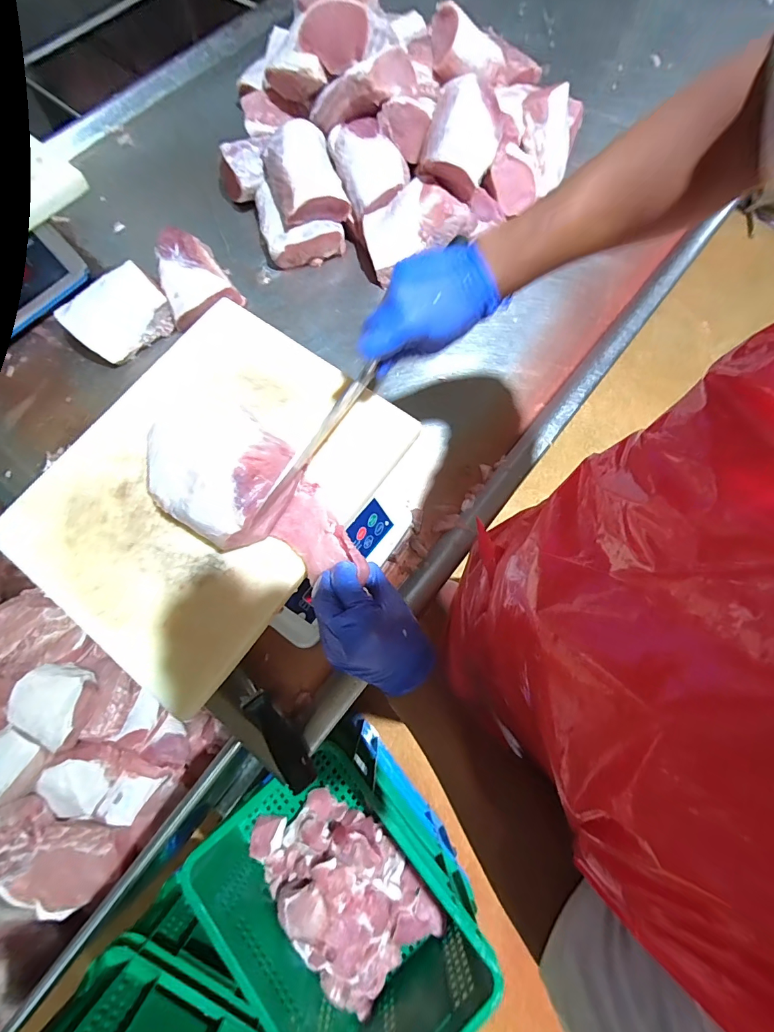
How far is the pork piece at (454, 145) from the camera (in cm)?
69.2
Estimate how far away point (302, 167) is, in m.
0.675
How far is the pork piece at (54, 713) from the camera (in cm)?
78.9
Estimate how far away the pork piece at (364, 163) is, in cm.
71.6
